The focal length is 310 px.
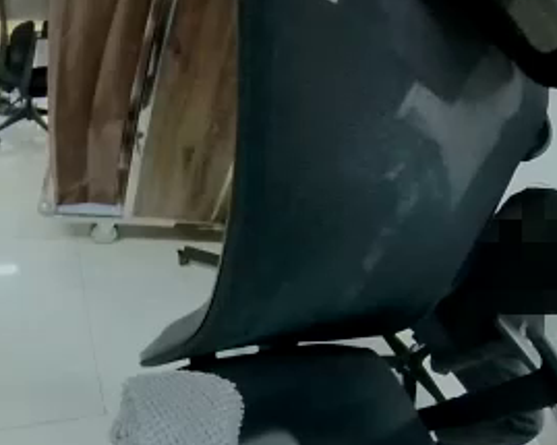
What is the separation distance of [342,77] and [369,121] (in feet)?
0.123

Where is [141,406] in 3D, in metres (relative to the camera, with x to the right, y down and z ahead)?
(-0.041, 0.057, 0.080)

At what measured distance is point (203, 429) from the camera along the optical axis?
8.1 centimetres

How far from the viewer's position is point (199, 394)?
89 millimetres

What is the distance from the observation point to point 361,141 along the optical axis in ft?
0.731

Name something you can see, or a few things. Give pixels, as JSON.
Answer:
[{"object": "white mesh cloth", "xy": [179, 429]}, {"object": "wooden partition", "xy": [139, 94]}]

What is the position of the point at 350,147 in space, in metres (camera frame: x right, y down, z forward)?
(0.048, -0.050, 0.221)

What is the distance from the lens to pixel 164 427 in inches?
3.03

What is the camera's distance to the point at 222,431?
0.273 feet

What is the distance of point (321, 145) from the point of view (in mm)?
208

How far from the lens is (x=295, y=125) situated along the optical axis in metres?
0.192

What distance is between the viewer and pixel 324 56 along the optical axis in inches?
7.20
